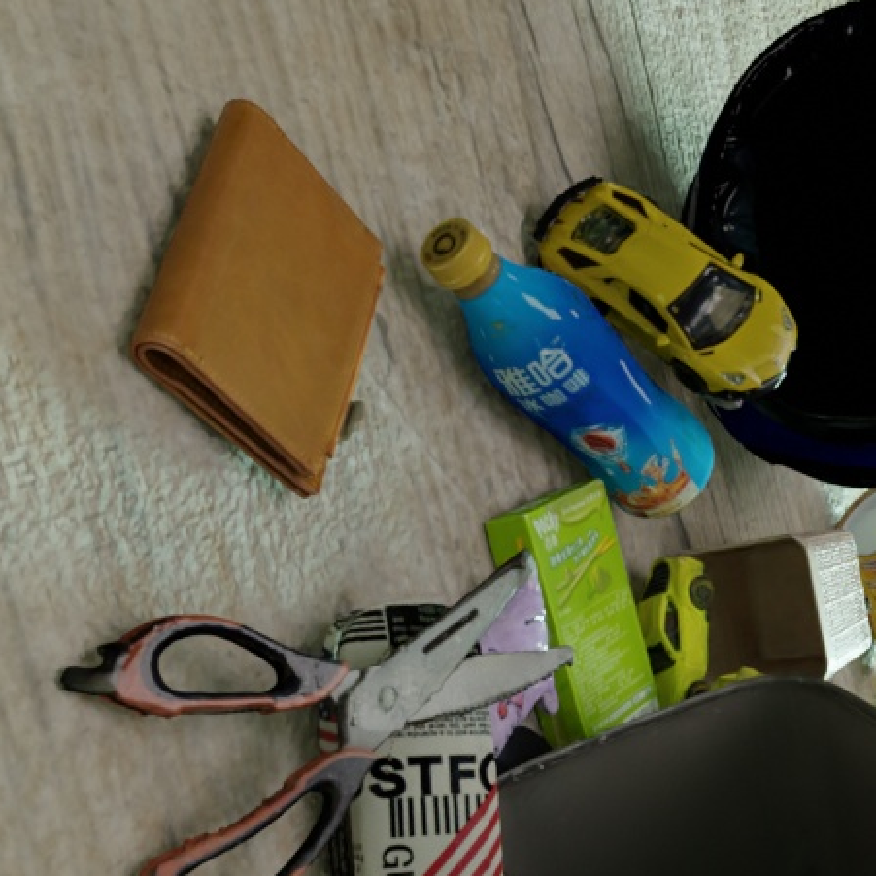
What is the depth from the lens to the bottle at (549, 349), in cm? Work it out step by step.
Edges: (428, 232), (695, 498)
True span across the view ≈ 19.1 cm
Apparent span = sqrt((695 - 428)^2 + (498 - 232)^2) = 377 px
Focal length ≈ 1780 px
Depth = focal length * true span / apparent span = 1780 * 19.1 / 377 = 90.2 cm
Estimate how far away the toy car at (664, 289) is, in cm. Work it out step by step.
Edges: (560, 194), (782, 380)
True span across the view ≈ 15.2 cm
Apparent span = sqrt((782 - 560)^2 + (380 - 194)^2) = 290 px
Depth = focal length * true span / apparent span = 1780 * 15.2 / 290 = 93.3 cm
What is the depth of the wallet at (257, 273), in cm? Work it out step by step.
Edges: (234, 100), (314, 494)
True span across the view ≈ 16.5 cm
Apparent span = sqrt((314 - 234)^2 + (494 - 100)^2) = 402 px
Depth = focal length * true span / apparent span = 1780 * 16.5 / 402 = 73.1 cm
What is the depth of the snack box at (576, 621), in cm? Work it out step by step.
Edges: (542, 496), (619, 725)
True span across the view ≈ 12.5 cm
Apparent span = sqrt((619 - 542)^2 + (725 - 496)^2) = 242 px
Depth = focal length * true span / apparent span = 1780 * 12.5 / 242 = 91.9 cm
